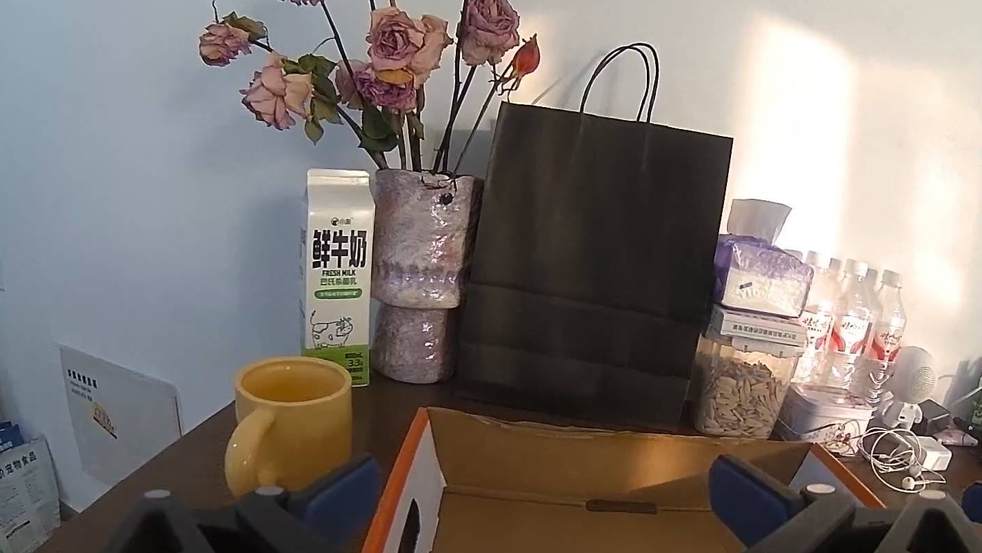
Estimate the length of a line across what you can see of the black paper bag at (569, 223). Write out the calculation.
Physical size ~ 24.9 cm
Endpoints: (482, 208), (715, 249)
Size in pixels = sqrt((715 - 482)**2 + (249 - 208)**2) = 237 px
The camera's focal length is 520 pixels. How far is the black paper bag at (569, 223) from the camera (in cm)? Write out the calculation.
Distance = focal length * physical size / size in pixels = 520 * 24.9 / 237 = 54.6 cm
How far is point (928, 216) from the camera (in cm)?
58.4
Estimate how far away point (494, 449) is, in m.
0.377
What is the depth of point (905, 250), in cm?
60.1
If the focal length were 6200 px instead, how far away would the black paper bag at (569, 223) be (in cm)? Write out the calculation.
Distance = focal length * physical size / size in pixels = 6200 * 24.9 / 237 = 651.4 cm
